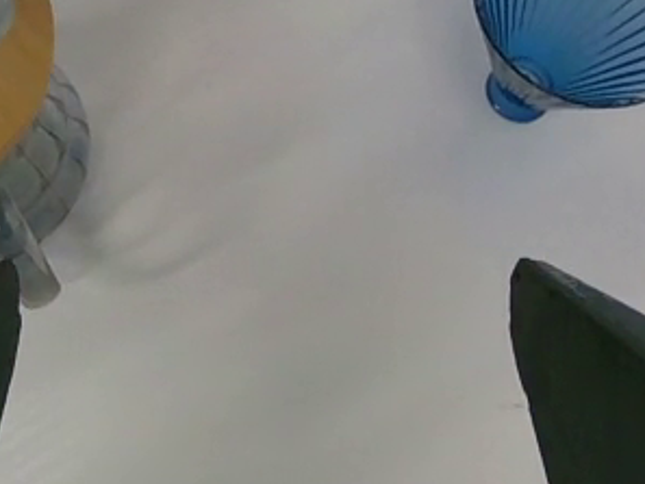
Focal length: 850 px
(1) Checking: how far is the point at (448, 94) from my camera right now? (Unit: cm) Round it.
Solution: 41 centimetres
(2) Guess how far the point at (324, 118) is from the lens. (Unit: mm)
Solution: 395 millimetres
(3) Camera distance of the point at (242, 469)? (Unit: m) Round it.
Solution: 0.34 metres
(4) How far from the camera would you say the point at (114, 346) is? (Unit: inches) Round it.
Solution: 14 inches
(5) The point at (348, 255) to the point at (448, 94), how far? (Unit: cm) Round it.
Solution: 10 centimetres
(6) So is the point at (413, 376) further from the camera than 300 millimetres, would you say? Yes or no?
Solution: yes
